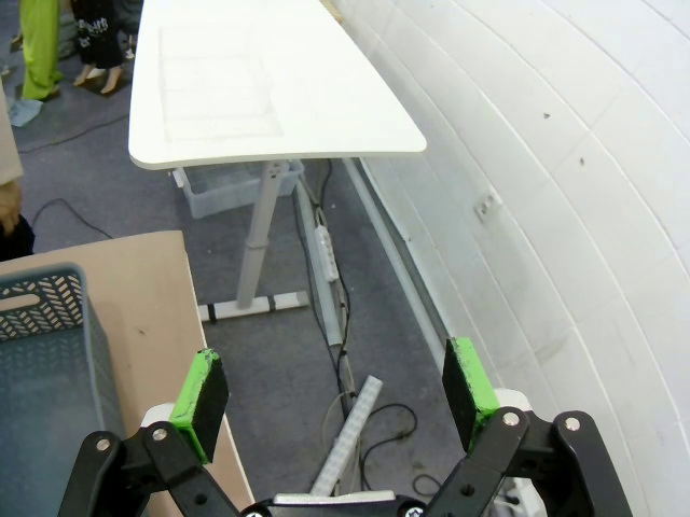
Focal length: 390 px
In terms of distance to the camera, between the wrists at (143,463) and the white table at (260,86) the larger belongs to the white table.
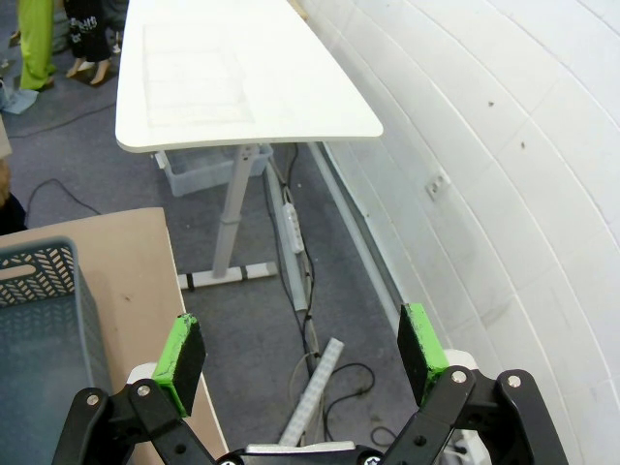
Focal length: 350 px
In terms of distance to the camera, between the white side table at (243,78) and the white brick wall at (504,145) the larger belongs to the white brick wall.
